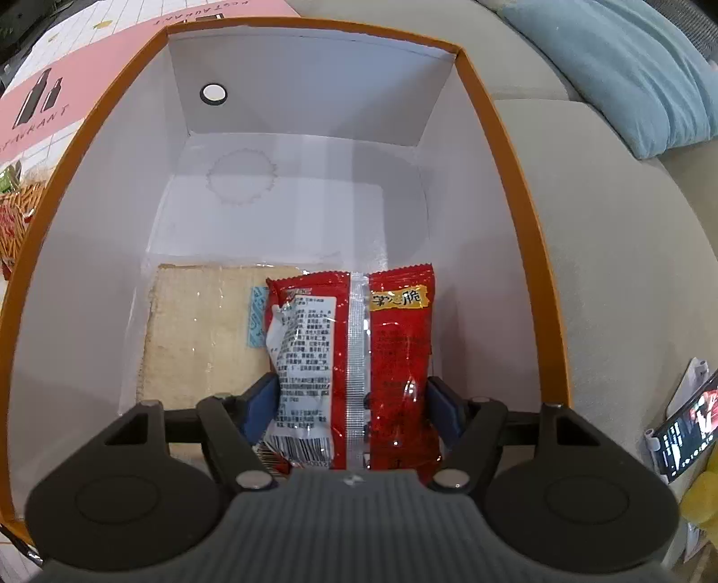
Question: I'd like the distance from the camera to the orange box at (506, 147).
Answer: 5.4in

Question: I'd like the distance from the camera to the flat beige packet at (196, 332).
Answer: 6.7in

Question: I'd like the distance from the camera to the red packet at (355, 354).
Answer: 5.0in

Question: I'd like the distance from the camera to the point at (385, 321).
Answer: 5.4in

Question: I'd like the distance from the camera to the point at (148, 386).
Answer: 6.1in

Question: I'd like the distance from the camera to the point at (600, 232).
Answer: 11.2in

